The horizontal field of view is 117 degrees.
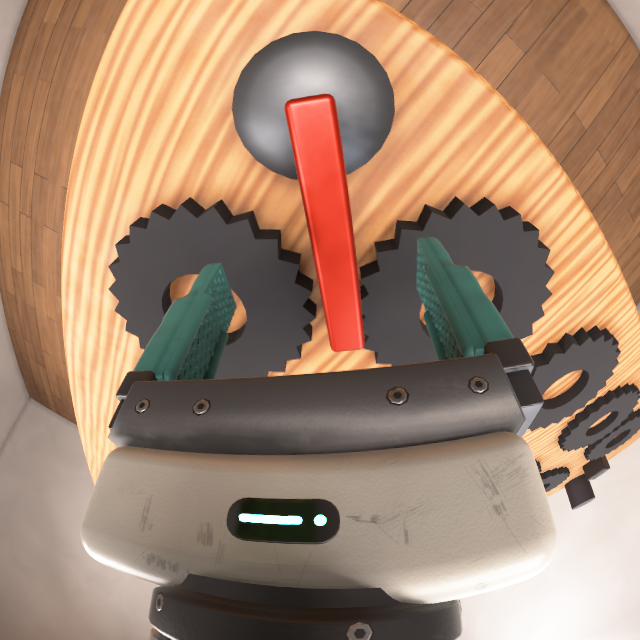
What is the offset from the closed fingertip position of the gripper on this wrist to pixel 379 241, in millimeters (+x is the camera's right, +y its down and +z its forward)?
(44, -35, 72)

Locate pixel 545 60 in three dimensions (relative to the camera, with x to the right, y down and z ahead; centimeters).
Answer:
(70.5, -81.2, 54.6)

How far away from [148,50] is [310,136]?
0.480 ft

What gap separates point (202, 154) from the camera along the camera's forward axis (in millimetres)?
184

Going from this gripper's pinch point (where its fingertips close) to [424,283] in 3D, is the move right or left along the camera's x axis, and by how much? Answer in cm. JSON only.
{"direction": "right", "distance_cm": 4.6}

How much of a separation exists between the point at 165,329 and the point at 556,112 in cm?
120.6

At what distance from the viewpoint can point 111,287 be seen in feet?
0.763

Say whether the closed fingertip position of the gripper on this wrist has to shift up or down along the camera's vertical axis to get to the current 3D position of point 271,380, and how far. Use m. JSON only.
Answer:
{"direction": "down", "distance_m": 0.037}

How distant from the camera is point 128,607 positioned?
127.3 cm

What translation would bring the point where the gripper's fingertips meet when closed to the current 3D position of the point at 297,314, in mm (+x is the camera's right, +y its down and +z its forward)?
(-18, 19, 95)

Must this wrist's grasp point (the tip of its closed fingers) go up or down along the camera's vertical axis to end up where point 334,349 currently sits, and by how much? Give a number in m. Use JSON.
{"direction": "down", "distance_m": 0.043}

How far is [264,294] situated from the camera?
0.235 m

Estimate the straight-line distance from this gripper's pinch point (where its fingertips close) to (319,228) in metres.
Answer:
0.025

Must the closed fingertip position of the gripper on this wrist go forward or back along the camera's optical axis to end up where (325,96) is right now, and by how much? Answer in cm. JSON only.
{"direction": "back", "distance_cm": 3.6}

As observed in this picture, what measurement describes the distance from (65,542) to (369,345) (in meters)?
2.760

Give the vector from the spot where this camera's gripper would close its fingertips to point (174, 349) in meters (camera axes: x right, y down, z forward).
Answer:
(-0.051, 0.033, -0.052)

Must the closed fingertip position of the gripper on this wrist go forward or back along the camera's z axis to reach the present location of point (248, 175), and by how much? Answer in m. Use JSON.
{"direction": "forward", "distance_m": 0.043}

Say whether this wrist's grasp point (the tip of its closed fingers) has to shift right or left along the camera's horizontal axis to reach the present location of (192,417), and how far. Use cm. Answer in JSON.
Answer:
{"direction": "left", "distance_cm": 2.9}

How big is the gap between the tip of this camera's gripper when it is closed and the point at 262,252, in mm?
77

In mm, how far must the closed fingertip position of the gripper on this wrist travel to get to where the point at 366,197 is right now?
87
